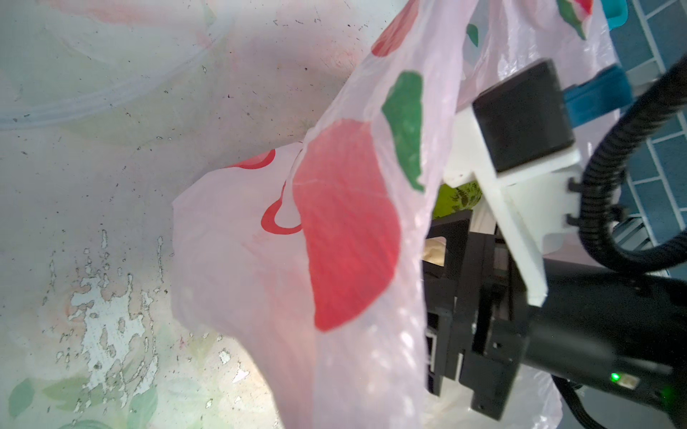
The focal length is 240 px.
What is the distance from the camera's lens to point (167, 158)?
0.251 metres

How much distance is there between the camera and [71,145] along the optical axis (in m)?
0.228

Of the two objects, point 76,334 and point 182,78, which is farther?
point 182,78

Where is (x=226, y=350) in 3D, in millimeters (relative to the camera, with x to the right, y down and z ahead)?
(-112, 114, 251)

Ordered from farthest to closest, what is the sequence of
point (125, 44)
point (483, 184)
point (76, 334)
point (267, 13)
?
point (267, 13) → point (125, 44) → point (76, 334) → point (483, 184)

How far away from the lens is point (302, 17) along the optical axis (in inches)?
12.34

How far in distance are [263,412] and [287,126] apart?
11.82 inches

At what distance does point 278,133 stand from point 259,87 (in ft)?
0.183

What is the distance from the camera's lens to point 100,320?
223 mm

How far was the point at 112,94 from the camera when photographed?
0.242 metres

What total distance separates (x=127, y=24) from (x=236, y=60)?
0.349ft

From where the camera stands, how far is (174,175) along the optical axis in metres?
0.251

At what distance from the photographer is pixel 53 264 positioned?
216 millimetres

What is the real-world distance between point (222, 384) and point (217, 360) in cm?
2.3

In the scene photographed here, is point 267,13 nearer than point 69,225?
No

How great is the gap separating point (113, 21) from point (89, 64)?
0.051m

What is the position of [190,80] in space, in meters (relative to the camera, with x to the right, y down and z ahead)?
(-0.159, -0.157, 0.265)

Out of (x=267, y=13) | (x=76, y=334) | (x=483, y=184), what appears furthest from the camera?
(x=267, y=13)

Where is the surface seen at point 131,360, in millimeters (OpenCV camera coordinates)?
(-192, 111, 227)

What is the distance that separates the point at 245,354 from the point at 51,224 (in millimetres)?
211

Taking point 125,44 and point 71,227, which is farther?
point 125,44

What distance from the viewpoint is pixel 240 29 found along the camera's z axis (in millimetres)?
287

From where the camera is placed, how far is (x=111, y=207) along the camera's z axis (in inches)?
9.17
